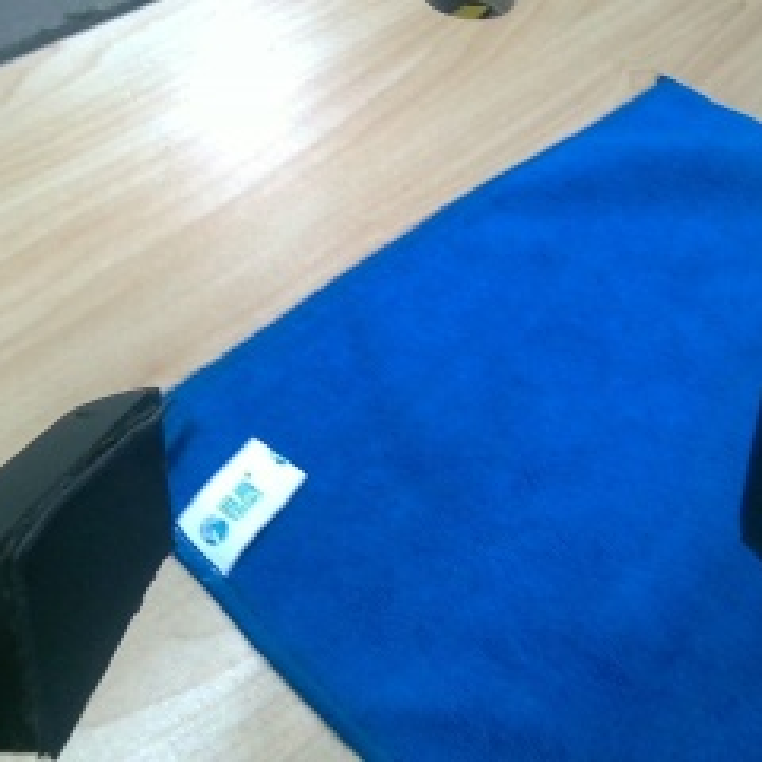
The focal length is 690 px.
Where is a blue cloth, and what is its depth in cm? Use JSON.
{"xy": [506, 595], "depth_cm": 18.6}
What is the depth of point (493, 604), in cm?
18.4
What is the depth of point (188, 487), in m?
0.195
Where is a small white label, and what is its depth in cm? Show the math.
Position in the image: (252, 484)
Opposite edges: (199, 548), (277, 456)
Size in the image = sqrt((277 - 199)^2 + (548 - 456)^2) = 121 px
Actual size: about 3.3 cm
Depth = focal length * actual size / size in the image = 690 * 3.3 / 121 = 18.8 cm
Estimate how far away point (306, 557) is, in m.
0.187
